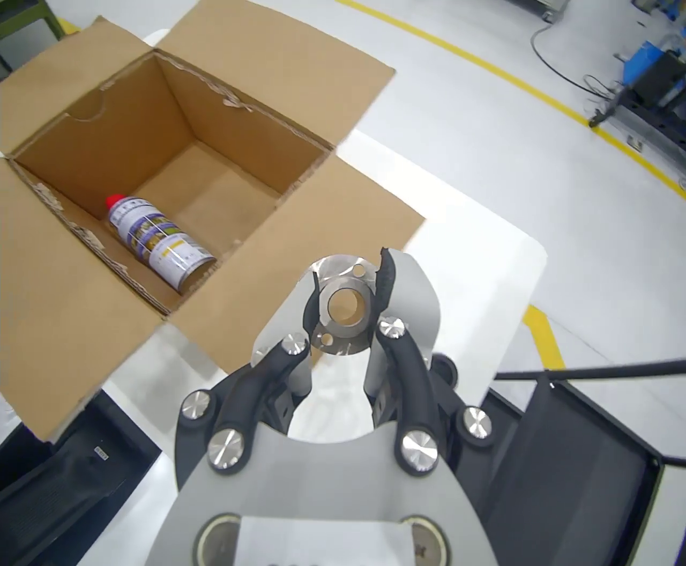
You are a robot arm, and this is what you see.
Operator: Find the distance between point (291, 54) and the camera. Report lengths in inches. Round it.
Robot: 12
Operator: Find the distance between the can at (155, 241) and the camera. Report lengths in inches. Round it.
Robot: 13
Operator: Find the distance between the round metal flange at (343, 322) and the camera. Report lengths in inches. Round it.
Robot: 5
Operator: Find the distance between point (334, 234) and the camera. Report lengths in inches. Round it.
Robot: 10
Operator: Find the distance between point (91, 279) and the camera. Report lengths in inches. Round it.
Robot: 8
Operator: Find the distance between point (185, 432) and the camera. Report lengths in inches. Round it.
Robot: 3
